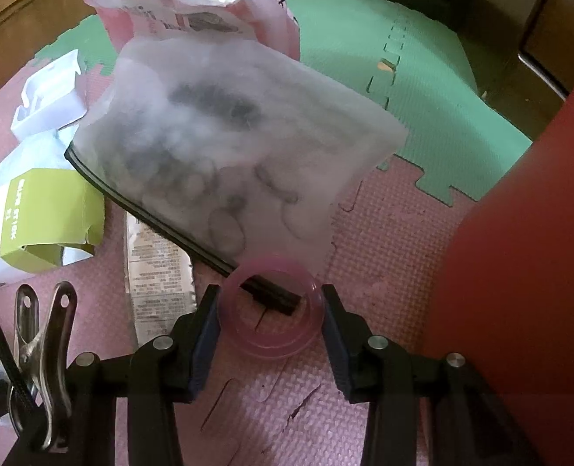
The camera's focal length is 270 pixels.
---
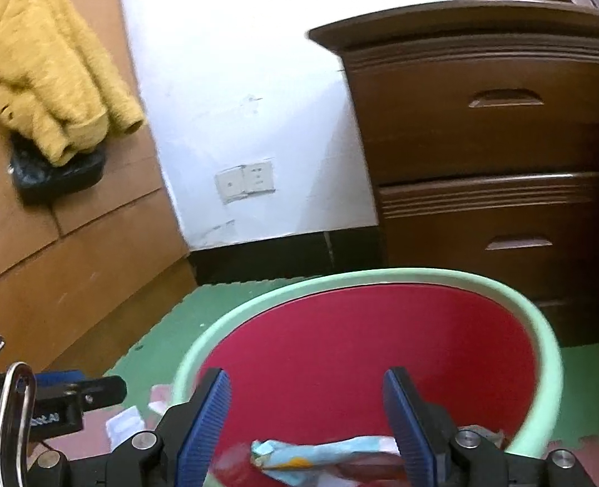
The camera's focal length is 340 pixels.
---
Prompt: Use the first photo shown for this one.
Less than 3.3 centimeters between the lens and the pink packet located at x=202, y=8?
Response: No.

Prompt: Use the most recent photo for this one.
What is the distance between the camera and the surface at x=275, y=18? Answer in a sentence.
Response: The camera is 73.0 centimeters from the surface at x=275, y=18.

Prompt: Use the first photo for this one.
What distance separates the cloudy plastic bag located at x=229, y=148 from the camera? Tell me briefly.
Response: 12.1 centimeters from the camera.

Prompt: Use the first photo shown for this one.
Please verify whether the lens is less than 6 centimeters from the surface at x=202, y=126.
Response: No.

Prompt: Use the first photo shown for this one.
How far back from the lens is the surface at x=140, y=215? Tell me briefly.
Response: About 12.4 centimeters.

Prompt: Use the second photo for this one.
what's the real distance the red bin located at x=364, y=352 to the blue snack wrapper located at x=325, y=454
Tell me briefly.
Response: Close to 12.3 centimeters.

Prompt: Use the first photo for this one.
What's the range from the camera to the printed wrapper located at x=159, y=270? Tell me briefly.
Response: Around 12.6 centimeters.

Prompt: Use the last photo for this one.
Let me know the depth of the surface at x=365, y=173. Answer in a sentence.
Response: That's 81.3 centimeters.

